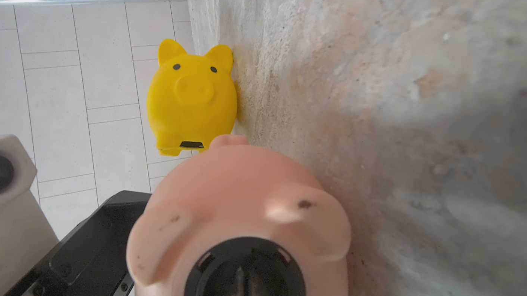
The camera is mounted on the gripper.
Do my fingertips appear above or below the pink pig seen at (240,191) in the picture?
Below.
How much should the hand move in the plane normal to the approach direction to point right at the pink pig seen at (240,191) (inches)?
left: 0.1, up: 1.1
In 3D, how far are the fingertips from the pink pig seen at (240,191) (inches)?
1.3
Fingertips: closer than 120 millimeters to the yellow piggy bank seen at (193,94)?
No.
